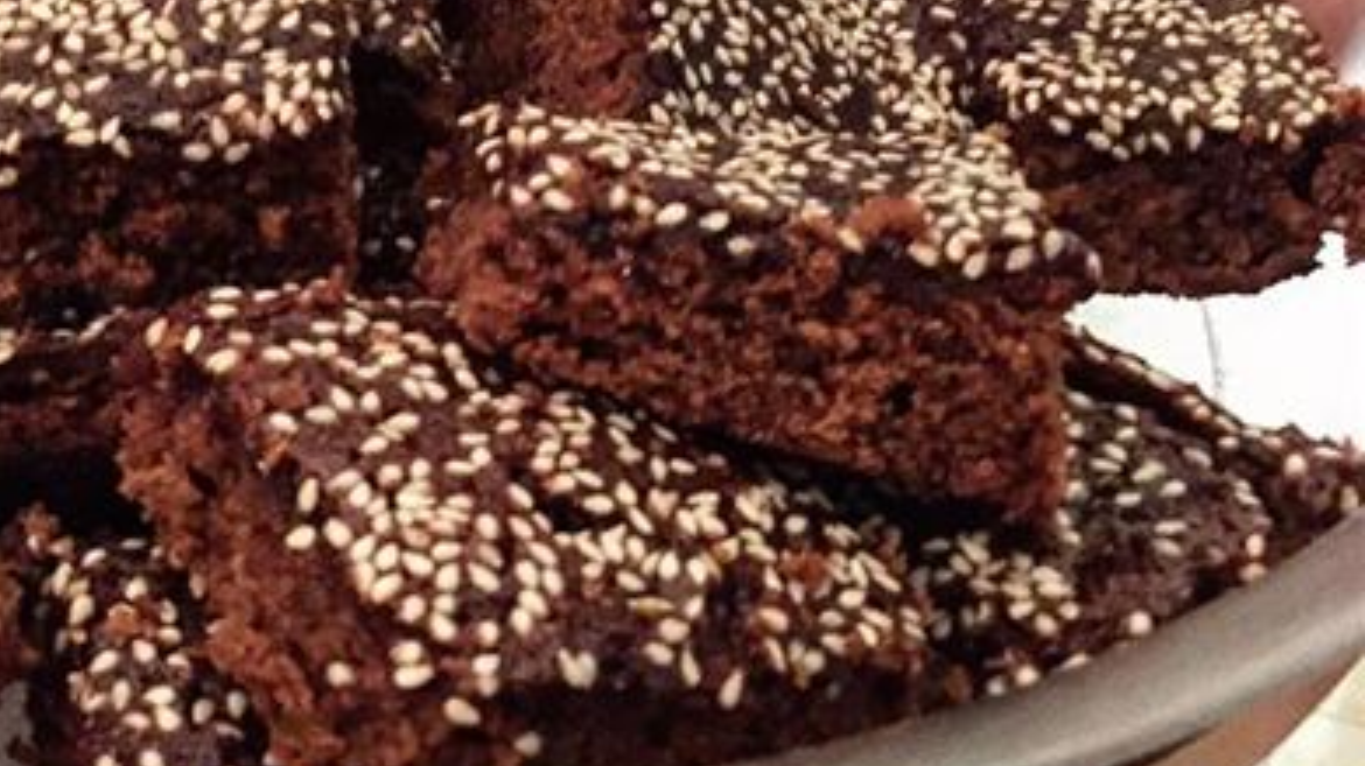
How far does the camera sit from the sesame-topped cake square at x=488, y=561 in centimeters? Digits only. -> 33.9
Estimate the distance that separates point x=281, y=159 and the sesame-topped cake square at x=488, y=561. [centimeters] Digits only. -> 5.3
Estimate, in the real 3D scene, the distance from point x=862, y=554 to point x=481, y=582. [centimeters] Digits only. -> 3.7
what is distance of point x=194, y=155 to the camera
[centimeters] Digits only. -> 37.6
